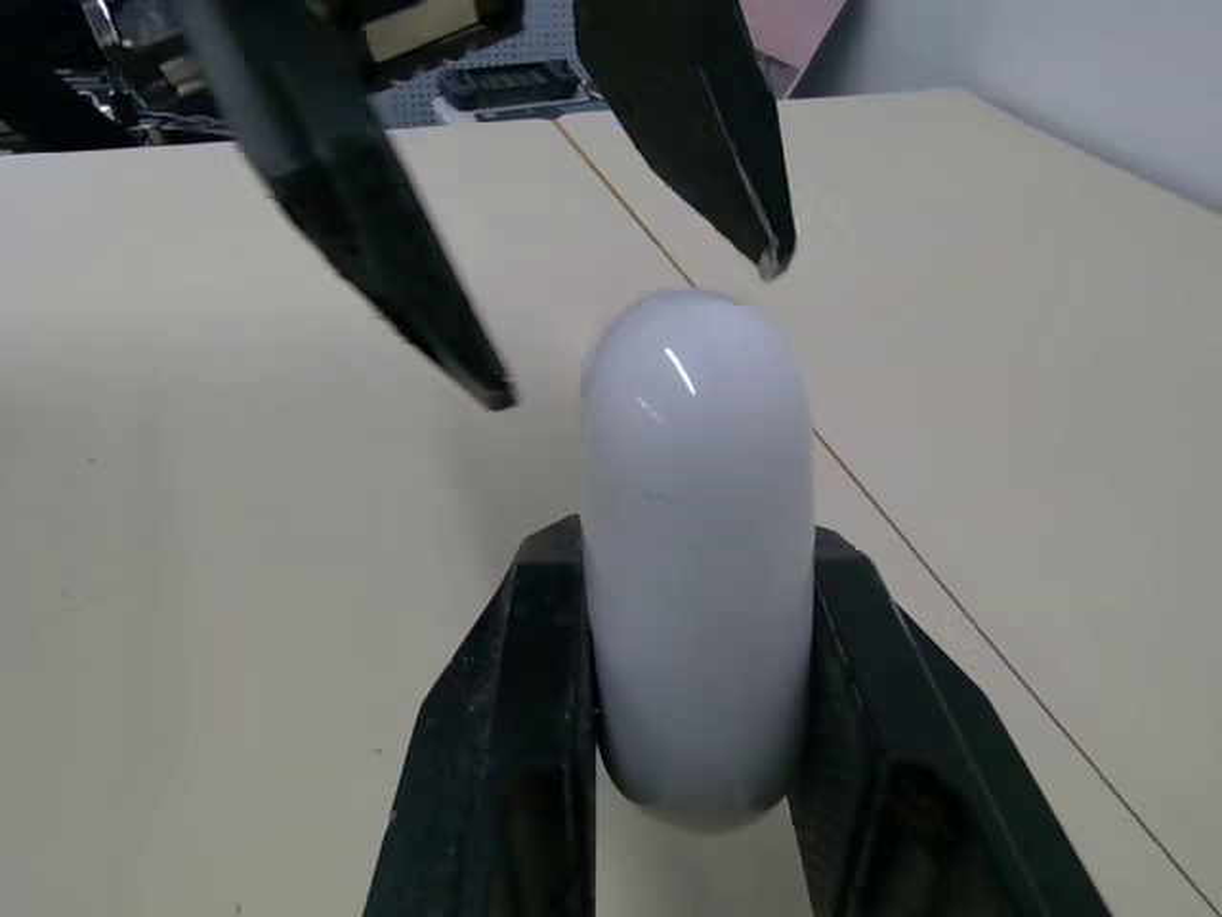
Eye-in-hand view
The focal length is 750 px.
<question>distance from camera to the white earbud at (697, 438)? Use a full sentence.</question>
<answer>From the lens, the white earbud at (697, 438) is about 2.4 in away.</answer>
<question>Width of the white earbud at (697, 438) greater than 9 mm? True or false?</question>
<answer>true</answer>
